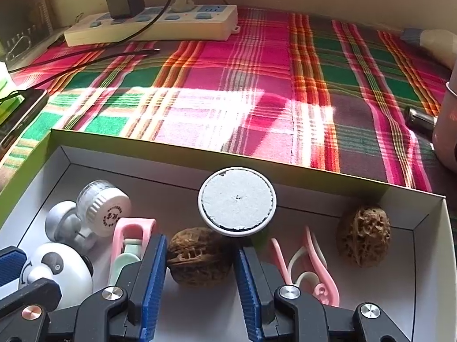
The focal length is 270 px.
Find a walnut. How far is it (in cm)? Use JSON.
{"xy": [197, 262], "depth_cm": 10.8}
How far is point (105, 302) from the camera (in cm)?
7.3
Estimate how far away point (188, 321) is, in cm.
11.3
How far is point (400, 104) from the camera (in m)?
0.197
